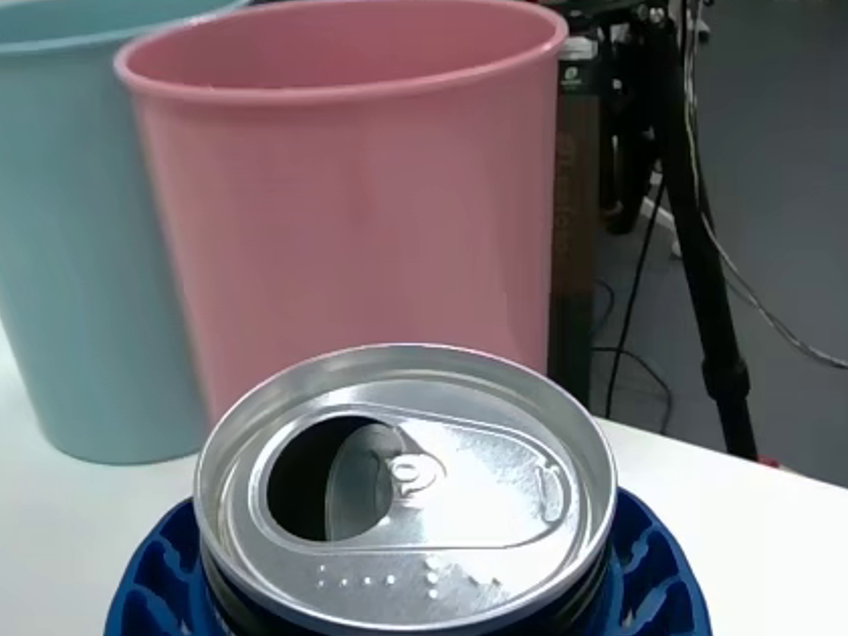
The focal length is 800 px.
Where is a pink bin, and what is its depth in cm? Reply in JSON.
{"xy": [289, 184], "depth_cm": 23.7}
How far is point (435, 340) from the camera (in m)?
0.267
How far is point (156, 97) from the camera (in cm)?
24.4
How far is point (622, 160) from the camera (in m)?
0.875
